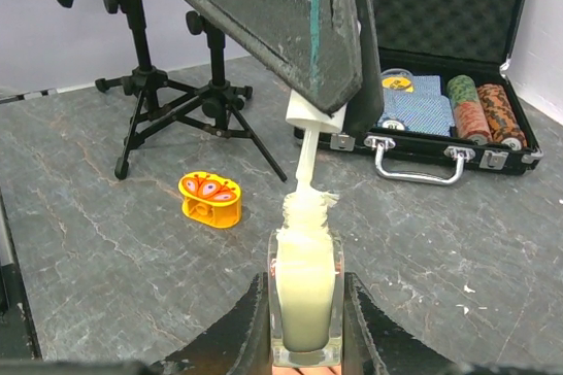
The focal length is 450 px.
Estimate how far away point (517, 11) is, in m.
0.645
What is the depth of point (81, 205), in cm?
45.0
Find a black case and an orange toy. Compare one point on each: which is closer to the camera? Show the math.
Black case: at (449, 23), depth ~ 65.9 cm
Orange toy: at (211, 193), depth ~ 43.5 cm
Depths: 43.5 < 65.9
Answer: orange toy
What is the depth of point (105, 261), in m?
0.405
